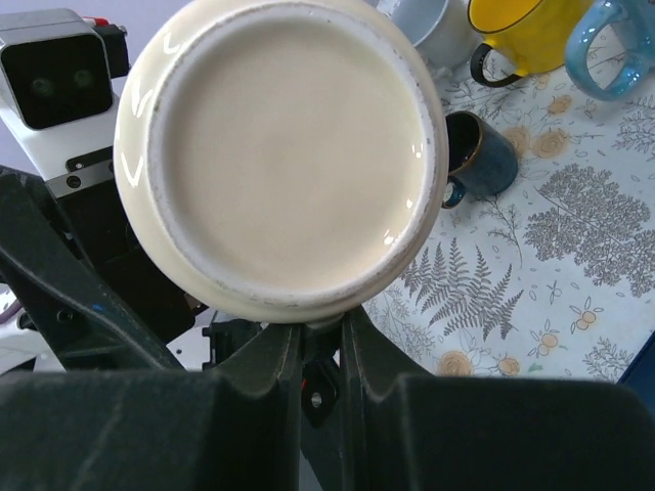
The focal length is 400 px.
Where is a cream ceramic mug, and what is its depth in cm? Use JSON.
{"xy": [280, 145], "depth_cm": 9.4}
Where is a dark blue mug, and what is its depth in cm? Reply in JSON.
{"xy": [483, 168], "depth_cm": 36.2}
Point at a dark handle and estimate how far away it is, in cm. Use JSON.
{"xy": [483, 50], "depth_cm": 36.7}
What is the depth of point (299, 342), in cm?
9.9
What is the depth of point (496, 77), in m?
0.442
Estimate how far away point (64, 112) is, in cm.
18.5
